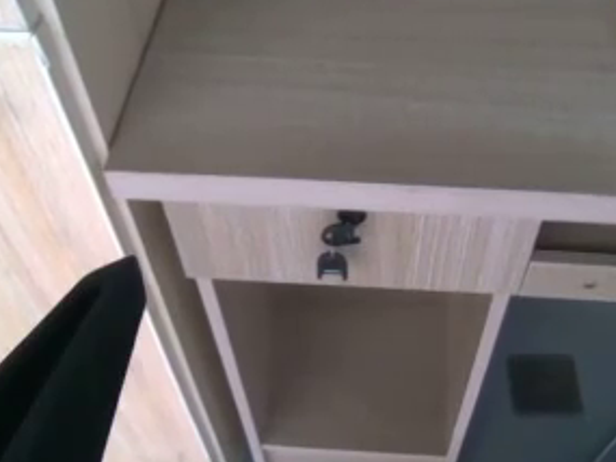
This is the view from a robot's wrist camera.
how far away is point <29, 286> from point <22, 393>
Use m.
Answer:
Around 0.548 m, point to point.
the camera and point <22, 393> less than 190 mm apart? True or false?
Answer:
true
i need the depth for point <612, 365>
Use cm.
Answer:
I'd estimate 109.9 cm.
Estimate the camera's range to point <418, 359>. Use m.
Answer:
It's roughly 1.022 m from the lens.
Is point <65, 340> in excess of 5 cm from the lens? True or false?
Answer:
true
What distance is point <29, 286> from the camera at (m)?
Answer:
About 0.607 m.
